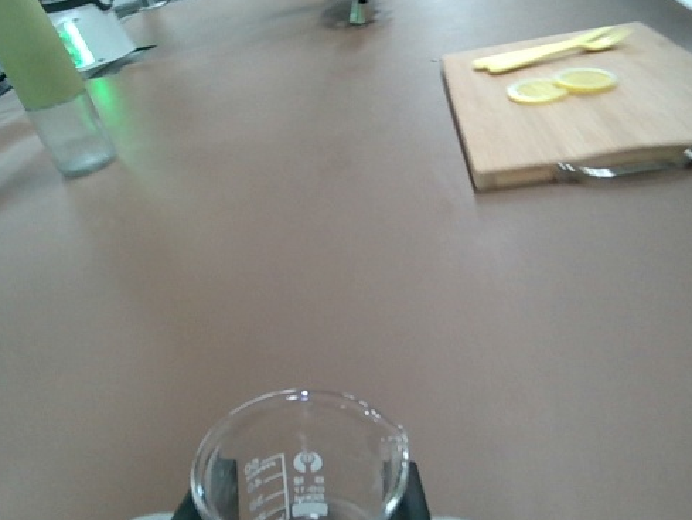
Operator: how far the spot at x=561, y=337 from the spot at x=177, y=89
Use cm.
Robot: 75.8
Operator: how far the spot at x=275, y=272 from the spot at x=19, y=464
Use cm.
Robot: 19.9
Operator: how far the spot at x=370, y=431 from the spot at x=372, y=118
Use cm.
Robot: 48.9
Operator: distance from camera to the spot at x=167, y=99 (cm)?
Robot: 84.2
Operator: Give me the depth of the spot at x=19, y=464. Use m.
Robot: 0.300
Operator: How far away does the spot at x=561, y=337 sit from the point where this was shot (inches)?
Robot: 11.8
